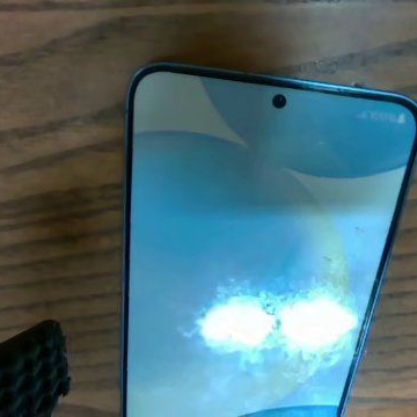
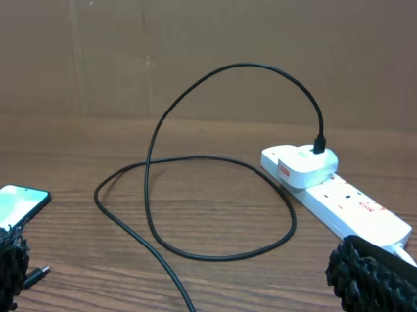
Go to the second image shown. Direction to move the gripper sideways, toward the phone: left.
